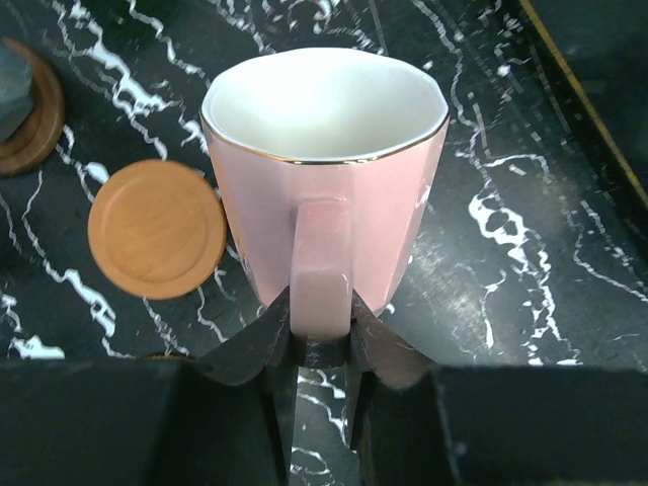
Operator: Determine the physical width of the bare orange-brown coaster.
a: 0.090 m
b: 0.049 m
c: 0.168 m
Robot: a
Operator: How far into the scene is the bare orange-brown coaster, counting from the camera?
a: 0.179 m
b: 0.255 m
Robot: b
